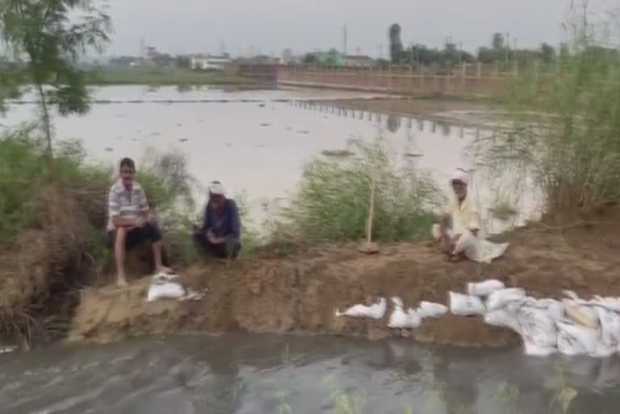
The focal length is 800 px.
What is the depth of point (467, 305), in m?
7.36
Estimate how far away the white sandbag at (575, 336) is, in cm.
694.5
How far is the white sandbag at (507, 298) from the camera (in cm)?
728.1
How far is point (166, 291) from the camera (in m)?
7.59
